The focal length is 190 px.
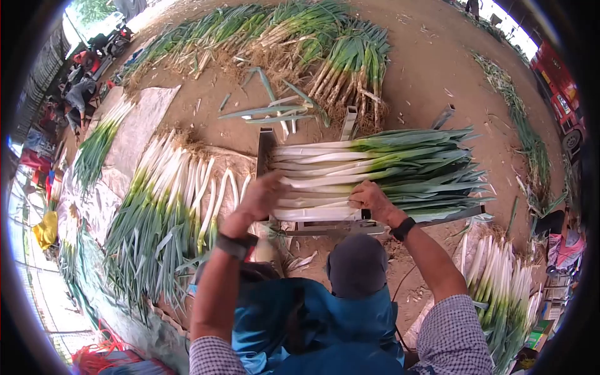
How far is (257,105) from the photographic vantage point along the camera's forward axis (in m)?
1.073

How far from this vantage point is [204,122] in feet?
3.379

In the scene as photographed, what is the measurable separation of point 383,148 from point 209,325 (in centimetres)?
64.0

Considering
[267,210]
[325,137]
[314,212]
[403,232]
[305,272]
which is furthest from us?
[325,137]

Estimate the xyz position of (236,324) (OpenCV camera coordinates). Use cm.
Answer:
(-13.6, 29.7, 31.9)

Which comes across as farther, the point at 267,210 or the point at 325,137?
the point at 325,137

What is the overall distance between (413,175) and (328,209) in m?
0.295

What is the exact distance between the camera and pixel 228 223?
12.53 inches

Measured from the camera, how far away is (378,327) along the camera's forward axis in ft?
1.046

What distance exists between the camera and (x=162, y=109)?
111.6cm

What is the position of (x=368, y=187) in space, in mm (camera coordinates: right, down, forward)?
(181, 3, 486)

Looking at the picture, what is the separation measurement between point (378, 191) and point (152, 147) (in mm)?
1242

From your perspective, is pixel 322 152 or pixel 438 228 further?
pixel 438 228

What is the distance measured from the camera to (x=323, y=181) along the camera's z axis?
0.584 meters

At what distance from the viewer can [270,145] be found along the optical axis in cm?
63.1

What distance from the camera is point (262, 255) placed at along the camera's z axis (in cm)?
74.8

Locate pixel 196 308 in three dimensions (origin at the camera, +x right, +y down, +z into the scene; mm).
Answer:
(-174, 207, 244)

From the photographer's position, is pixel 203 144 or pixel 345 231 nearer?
pixel 345 231

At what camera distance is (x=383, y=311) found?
33.3cm

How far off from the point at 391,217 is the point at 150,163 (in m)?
1.242

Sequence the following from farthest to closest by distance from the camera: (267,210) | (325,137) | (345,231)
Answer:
1. (325,137)
2. (345,231)
3. (267,210)

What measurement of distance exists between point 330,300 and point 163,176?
3.183ft

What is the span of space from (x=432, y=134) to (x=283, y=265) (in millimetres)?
777
